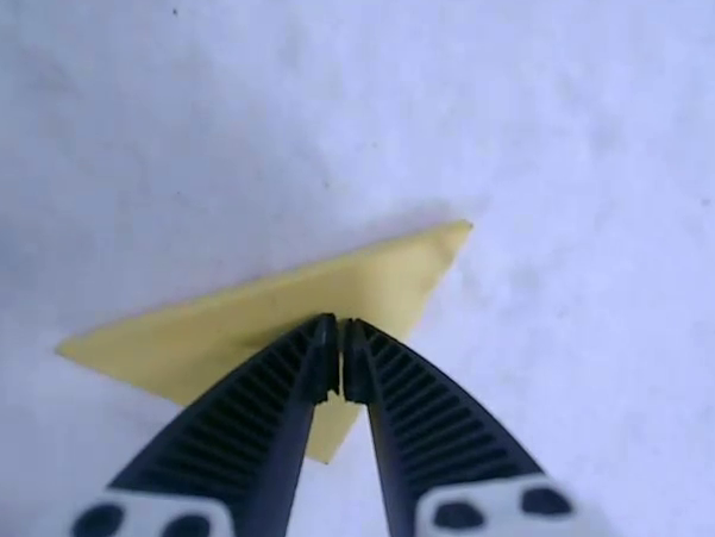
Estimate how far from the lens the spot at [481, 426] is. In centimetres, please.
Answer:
Close to 9.4 centimetres.
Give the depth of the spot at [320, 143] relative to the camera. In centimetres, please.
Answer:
Maybe 12.2 centimetres.
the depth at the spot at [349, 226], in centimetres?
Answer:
Looks like 12.7 centimetres.
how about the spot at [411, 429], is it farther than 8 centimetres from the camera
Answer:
yes
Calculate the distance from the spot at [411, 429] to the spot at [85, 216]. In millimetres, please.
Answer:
The distance is about 86 millimetres.
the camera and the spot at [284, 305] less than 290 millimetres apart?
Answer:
yes
